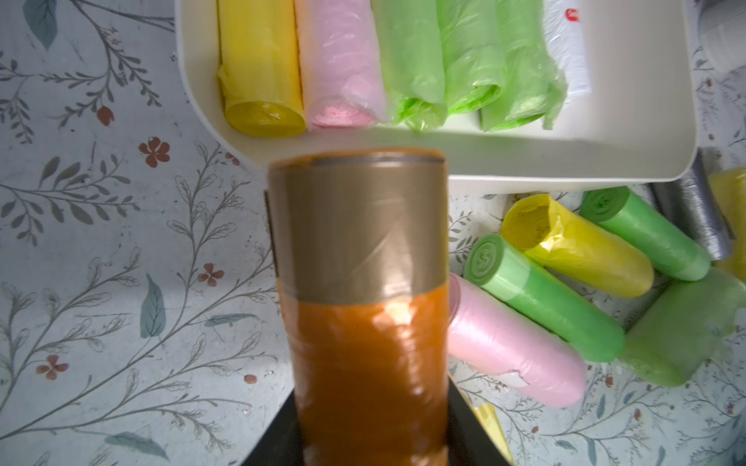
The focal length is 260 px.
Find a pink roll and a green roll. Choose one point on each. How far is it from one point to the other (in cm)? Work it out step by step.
Pink roll: pixel (495, 338), depth: about 17.5 cm
Green roll: pixel (498, 269), depth: about 18.8 cm
Gap across the image: about 4.3 cm
Depth gap = 18.8 - 17.5 = 1.3 cm
Straight-line distance = sqrt(gap across the image^2 + depth gap^2) = sqrt(4.3^2 + 1.3^2) = 4.5 cm
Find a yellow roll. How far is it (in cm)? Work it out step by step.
Position in the image: (260, 72)
Opposite edges: (218, 71), (298, 63)
Size in pixels = sqrt((298 - 218)^2 + (71 - 63)^2) = 80 px
True size: about 4.3 cm
Distance = focal length * true size / size in pixels = 260 * 4.3 / 80 = 14.0 cm
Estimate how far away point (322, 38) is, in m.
0.148
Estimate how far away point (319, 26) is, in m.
0.149
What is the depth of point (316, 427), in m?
0.055
